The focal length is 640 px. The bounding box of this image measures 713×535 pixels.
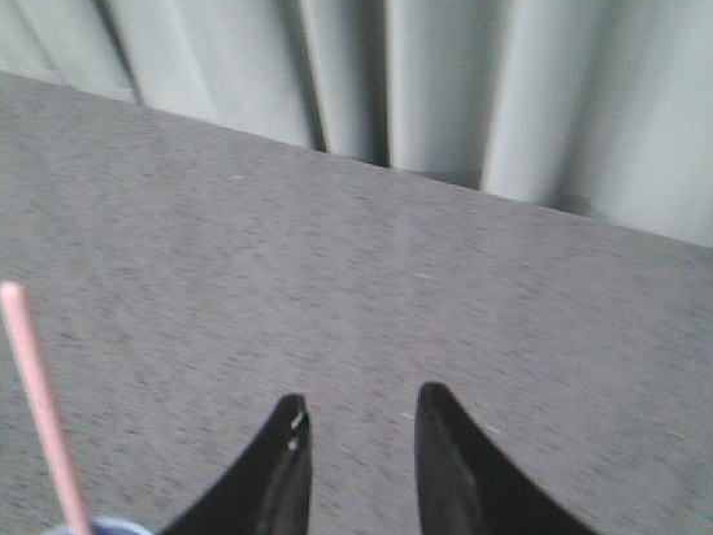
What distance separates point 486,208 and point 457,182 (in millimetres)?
67

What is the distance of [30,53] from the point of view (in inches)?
26.11

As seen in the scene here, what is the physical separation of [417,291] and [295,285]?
9.0 cm

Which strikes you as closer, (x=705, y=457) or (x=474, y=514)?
(x=474, y=514)

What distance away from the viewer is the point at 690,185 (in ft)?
1.452

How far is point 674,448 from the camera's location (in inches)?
14.49

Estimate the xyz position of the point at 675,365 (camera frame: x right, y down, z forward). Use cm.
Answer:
(20.0, 6.1, 40.3)

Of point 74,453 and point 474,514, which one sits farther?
point 74,453

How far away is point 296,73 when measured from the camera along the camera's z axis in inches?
21.23

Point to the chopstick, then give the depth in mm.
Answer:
[48, 427], 218 mm

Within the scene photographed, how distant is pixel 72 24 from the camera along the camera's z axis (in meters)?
0.589

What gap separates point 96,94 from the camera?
66.3 cm

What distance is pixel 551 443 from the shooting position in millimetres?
375

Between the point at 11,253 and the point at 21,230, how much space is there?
0.086 feet

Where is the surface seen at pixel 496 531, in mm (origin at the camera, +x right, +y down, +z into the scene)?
(15, 28, 69)

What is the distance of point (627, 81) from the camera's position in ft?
1.442

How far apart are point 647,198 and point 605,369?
14.7 cm
